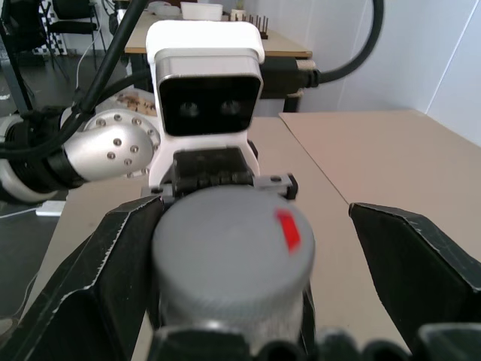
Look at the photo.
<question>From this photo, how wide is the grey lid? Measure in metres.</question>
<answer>0.043 meters</answer>
